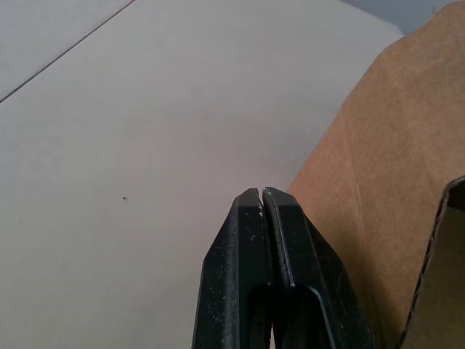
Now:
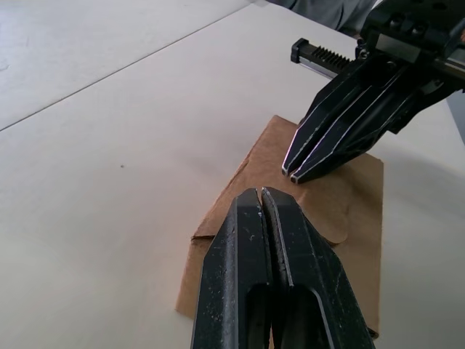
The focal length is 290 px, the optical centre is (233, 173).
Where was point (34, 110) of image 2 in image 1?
out of view
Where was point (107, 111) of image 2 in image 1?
[67, 113]
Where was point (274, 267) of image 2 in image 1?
on the gripper
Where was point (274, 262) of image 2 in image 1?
on the gripper
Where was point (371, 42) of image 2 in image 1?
out of view
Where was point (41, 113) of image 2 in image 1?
out of view
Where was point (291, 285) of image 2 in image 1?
on the gripper
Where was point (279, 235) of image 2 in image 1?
on the gripper
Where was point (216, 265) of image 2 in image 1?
on the gripper
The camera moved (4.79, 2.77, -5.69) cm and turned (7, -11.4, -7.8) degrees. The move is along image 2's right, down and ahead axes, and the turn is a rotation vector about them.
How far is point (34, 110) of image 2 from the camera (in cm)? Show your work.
Same point in image 1: out of view, so can't triangulate
Estimated depth: about 21.3 cm
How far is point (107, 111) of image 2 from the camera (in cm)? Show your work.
Same point in image 1: (67, 113)
Lens distortion: small
With the camera's turn undone = (67, 113) rotated by (-7, 11.4, 7.8) degrees = (145, 137)
Disparity in x = 145 - 107 = 38 px
Pixels from centre = 145 - 233 = -88 px
Depth = (focal length * move right - pixels from centre * move ahead) / disparity = (290 * 4.79 - (-88) * (-5.69)) / 38 = (1389.1 - 500.72) / 38 = 888.38 / 38 = 23.4 cm
